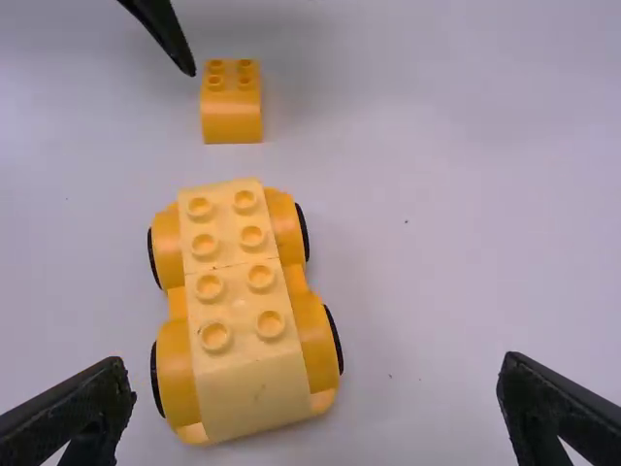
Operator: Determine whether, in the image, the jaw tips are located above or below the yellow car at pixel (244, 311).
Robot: In the image, the jaw tips are below the yellow car at pixel (244, 311).
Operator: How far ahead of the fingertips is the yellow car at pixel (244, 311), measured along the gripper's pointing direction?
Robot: 2.3 cm ahead.
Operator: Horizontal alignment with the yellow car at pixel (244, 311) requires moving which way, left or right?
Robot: Confirmed: left.
